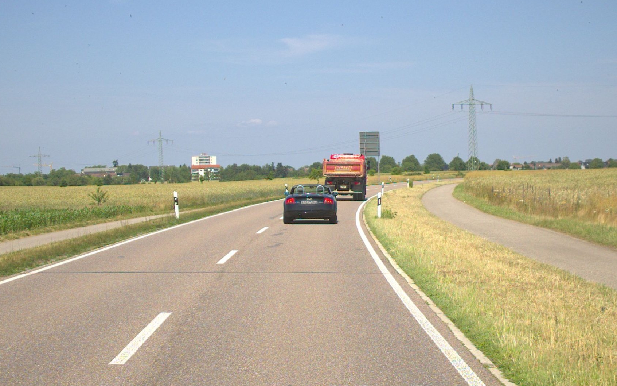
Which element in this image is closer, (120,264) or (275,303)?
(275,303)

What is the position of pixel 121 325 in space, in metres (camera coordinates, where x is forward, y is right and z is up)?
(12.79, -1.92, -1.35)

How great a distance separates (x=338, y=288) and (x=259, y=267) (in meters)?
4.03

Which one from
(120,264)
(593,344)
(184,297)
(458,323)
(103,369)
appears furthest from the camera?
(120,264)

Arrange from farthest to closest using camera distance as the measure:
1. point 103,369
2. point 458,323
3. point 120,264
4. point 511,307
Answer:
point 120,264 → point 511,307 → point 458,323 → point 103,369

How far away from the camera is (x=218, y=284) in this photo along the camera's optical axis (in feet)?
58.1

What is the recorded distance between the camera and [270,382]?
938 centimetres

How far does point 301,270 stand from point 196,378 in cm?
1089

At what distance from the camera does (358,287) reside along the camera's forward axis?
57.4ft

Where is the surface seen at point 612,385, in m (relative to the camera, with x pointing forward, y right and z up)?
(8.82, 2.14, -1.35)

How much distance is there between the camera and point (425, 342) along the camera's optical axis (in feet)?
38.4

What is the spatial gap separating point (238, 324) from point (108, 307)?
228cm

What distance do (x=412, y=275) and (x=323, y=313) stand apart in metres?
5.70

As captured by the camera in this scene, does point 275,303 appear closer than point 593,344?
No

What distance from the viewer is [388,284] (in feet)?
59.4

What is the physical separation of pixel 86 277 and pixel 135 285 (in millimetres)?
1725

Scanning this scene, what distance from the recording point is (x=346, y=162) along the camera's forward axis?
77933 millimetres

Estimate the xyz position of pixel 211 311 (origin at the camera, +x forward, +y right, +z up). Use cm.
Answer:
(1424, -111, -134)

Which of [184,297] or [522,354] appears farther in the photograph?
[184,297]

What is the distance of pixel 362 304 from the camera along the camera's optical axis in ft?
49.7

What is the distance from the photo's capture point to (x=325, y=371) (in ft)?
32.5

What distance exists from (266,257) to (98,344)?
1245 cm

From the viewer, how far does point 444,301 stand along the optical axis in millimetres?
15720
